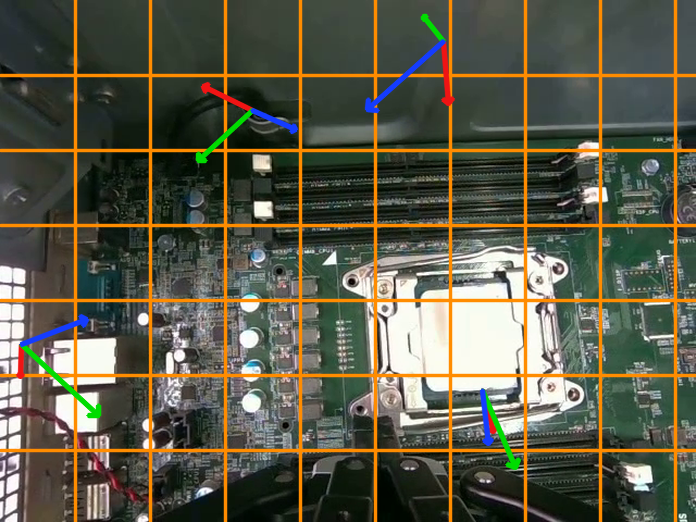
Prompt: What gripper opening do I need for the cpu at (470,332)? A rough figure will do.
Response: 4 cm

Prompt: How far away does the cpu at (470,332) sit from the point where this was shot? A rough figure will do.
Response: 18 cm

